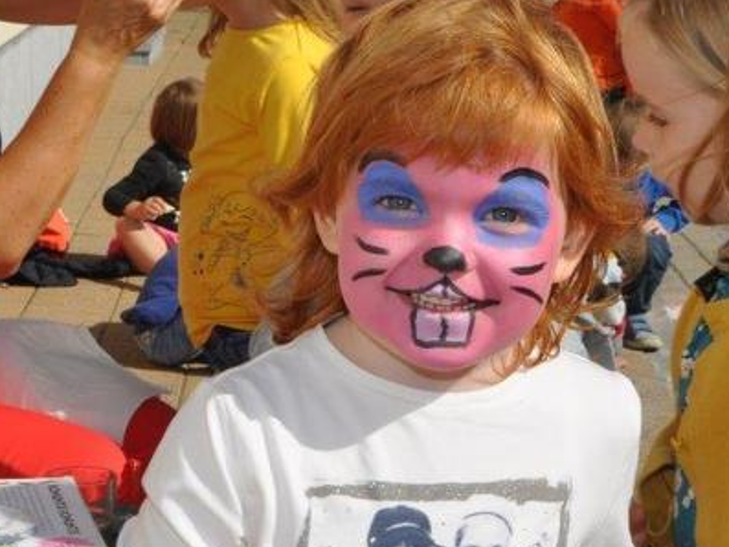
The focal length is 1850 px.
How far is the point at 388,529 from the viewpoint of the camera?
1.66m

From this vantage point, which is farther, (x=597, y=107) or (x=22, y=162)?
(x=22, y=162)

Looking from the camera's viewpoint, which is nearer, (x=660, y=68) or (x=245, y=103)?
(x=660, y=68)

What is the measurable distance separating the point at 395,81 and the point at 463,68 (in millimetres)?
62

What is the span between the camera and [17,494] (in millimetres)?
2413

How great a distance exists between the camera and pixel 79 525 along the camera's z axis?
232 centimetres

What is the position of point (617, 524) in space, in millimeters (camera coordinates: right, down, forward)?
(248, 246, 1834)

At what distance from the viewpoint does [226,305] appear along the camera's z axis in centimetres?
340

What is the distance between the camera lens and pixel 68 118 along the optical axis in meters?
2.79

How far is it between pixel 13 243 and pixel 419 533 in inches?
51.3

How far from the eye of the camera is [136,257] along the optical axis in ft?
23.0

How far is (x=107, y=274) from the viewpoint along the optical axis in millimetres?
7136

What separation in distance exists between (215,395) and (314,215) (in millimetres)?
222

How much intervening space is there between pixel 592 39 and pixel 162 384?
8.19 feet

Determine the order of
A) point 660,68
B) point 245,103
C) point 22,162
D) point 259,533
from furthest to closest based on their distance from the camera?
1. point 245,103
2. point 22,162
3. point 660,68
4. point 259,533

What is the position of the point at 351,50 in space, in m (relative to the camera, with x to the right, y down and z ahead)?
(-0.01, -0.21, 1.78)

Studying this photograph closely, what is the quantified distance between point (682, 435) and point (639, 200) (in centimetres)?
39

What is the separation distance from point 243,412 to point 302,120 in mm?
1682

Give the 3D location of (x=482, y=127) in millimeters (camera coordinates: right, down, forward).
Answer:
(105, -131, 1671)

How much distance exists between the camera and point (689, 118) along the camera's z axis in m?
2.19

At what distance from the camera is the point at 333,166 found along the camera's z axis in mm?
1734

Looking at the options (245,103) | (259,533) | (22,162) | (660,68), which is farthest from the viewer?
(245,103)

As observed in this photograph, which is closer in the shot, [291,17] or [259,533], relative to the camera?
[259,533]
